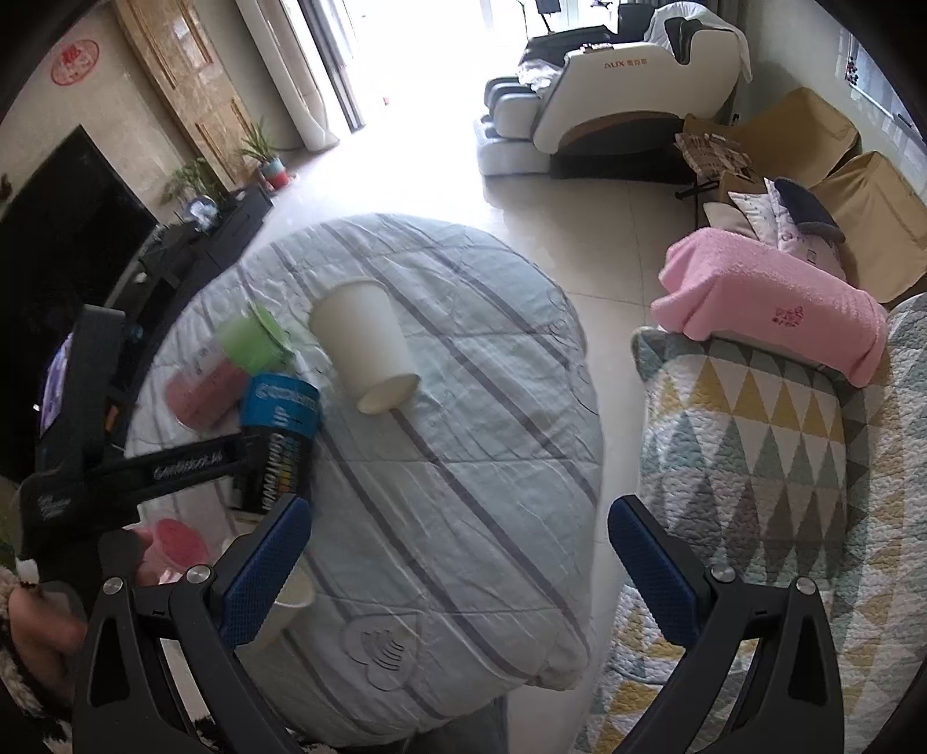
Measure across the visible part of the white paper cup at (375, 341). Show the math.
True size ≈ 5.6 cm
Edge pixels: (331, 359), (401, 332)
Size in pixels = √((401 - 331)² + (359 - 332)²) = 75 px
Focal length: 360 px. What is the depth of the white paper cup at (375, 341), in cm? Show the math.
Depth = focal length × true size / size in pixels = 360 × 5.6 / 75 = 26.9 cm
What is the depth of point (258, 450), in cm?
22.0
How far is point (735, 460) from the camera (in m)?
0.50
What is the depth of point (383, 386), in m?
0.24
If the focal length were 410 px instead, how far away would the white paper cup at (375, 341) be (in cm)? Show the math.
Depth = focal length × true size / size in pixels = 410 × 5.6 / 75 = 30.6 cm
